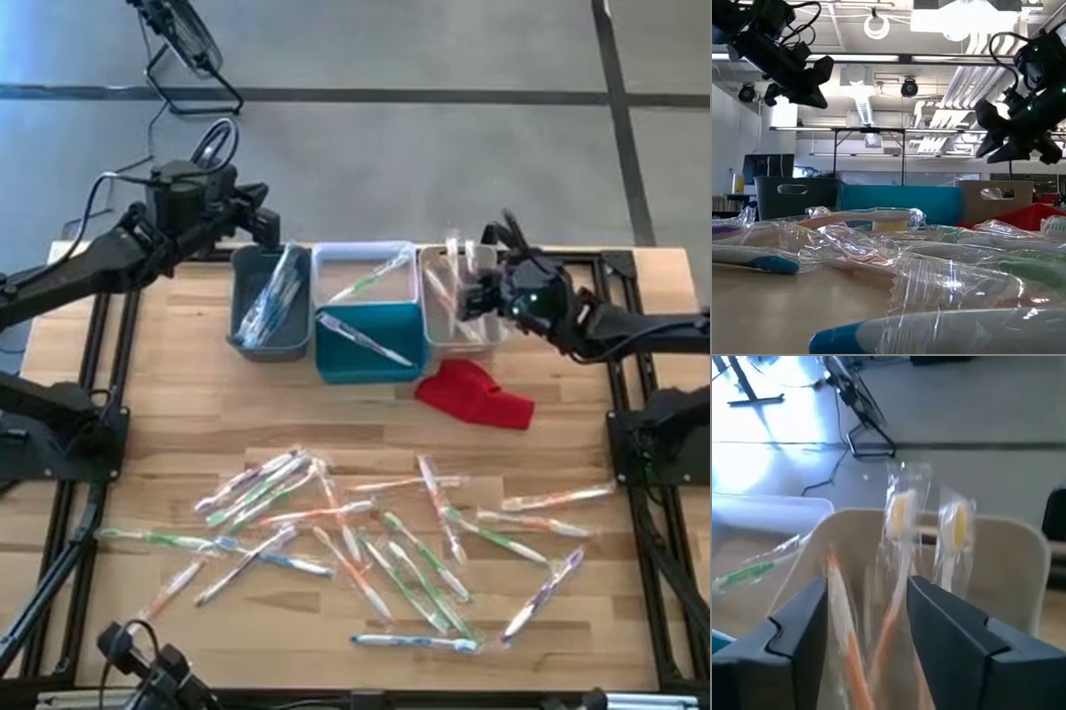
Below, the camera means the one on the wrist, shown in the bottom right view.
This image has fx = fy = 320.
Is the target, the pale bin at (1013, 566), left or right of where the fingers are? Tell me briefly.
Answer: With the gripper as reference, the pale bin at (1013, 566) sits to the right.
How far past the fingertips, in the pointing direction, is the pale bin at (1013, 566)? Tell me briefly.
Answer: The approach depth from the fingertips to the pale bin at (1013, 566) is about 6.8 centimetres.
